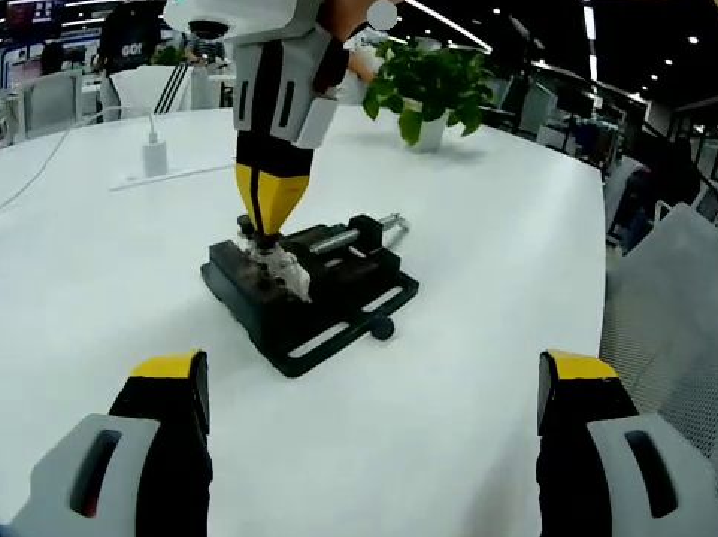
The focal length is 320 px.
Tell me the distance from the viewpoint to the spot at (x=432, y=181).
57.1 centimetres.
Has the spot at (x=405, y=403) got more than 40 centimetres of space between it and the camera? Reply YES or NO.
NO.
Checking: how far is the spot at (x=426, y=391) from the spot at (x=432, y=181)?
45.7 centimetres.
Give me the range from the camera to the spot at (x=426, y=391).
19.9 centimetres.
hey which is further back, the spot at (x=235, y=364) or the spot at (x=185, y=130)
The spot at (x=185, y=130).
